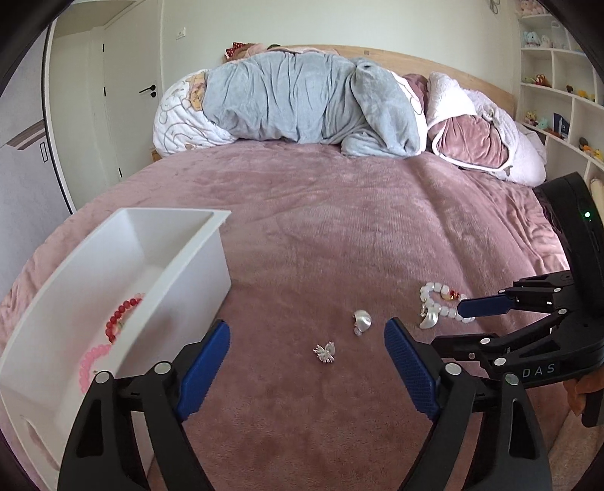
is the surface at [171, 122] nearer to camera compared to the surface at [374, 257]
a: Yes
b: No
b: No
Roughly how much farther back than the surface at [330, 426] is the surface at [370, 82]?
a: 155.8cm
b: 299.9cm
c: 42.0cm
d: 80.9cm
c: 42.0cm
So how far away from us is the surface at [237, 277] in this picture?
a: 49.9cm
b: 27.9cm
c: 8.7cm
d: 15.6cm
b: 27.9cm
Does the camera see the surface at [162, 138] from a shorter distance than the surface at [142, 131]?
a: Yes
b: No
a: Yes
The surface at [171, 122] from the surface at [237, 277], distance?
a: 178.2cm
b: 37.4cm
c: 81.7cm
c: 81.7cm
